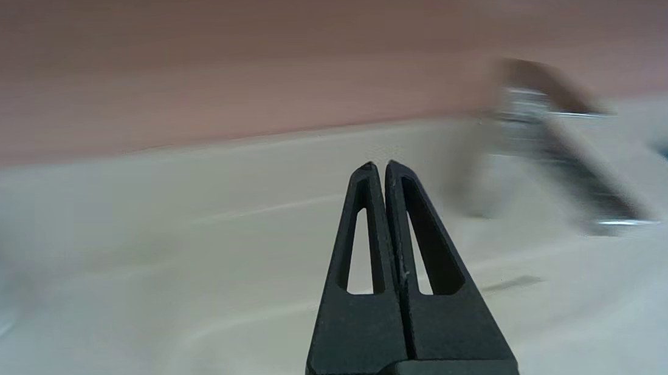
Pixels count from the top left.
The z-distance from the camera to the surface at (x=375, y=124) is 0.400 meters.
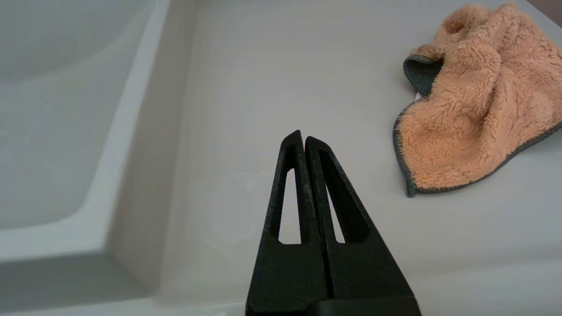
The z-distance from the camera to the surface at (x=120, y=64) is 0.346 meters.
